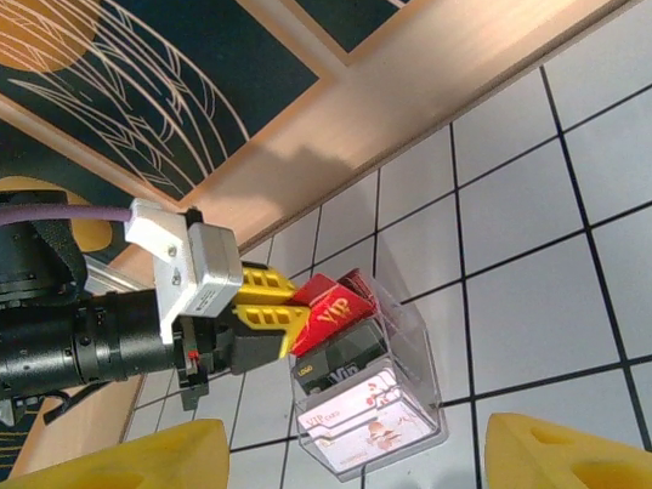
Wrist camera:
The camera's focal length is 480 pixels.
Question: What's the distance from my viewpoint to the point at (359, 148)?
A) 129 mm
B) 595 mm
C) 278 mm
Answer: B) 595 mm

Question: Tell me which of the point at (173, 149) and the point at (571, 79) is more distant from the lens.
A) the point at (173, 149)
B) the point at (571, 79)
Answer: A) the point at (173, 149)

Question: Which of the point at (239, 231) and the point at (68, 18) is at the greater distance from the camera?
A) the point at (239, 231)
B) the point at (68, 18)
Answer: A) the point at (239, 231)

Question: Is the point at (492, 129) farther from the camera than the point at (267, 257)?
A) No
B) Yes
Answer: A) No

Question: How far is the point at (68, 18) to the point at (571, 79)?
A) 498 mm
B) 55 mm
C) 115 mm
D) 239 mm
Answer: A) 498 mm

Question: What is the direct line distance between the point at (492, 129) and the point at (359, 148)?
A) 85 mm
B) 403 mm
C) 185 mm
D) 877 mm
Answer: C) 185 mm

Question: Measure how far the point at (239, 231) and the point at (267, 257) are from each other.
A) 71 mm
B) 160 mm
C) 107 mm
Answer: C) 107 mm

